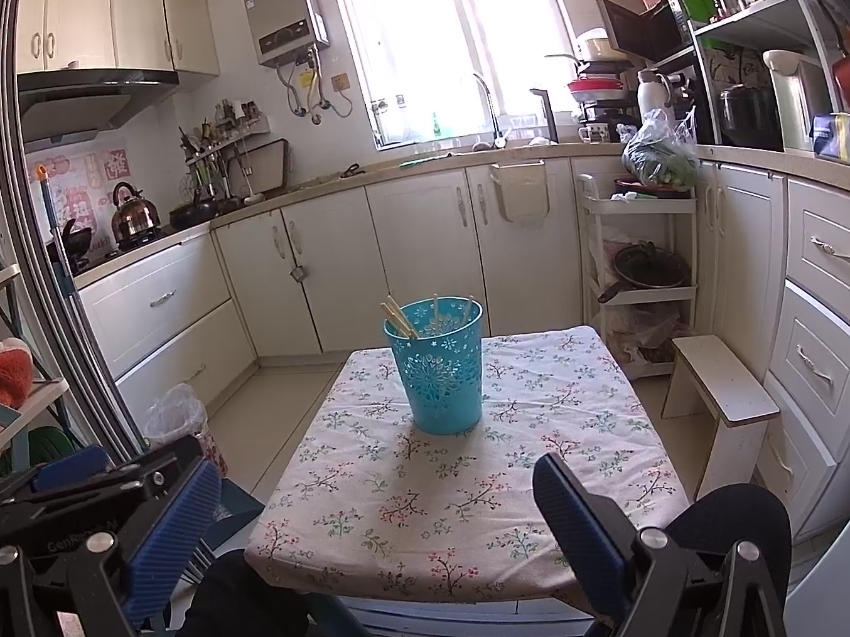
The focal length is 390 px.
Say whether the turquoise perforated holder at <434, 363> appears up or down from the floral cloth at <459, 497> in the image. Answer: up
is the turquoise perforated holder at <434, 363> less than 20 cm across Answer: Yes.
